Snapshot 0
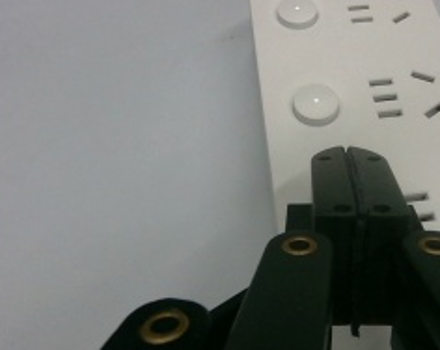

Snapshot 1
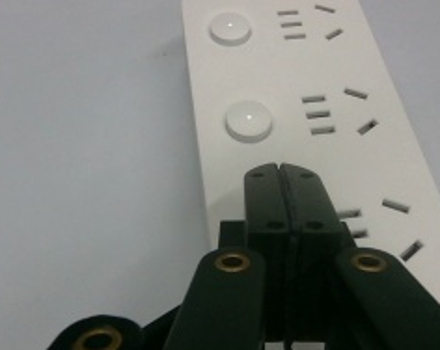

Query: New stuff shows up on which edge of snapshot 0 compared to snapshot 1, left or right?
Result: left
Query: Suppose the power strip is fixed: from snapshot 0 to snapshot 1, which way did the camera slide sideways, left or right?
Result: right
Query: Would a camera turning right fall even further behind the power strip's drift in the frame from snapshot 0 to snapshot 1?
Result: yes
